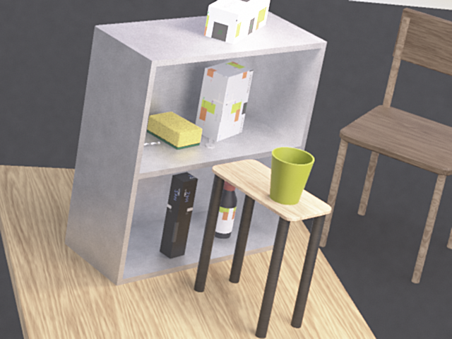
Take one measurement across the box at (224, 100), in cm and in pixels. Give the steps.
Real span ≈ 11.6 cm
Opposite edges: (199, 96), (246, 105)
Apparent span = √((246 − 199)² + (105 − 96)²) = 48 px
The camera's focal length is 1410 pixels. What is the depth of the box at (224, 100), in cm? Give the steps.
Distance from the camera = focal length × real span ÷ apparent span = 1410 × 11.6 ÷ 48 = 340.8 cm
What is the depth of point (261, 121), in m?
3.388
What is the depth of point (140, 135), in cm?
295.3
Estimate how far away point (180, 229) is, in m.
3.206
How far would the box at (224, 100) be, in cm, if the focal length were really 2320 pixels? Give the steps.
Distance from the camera = focal length × real span ÷ apparent span = 2320 × 11.6 ÷ 48 = 560.7 cm
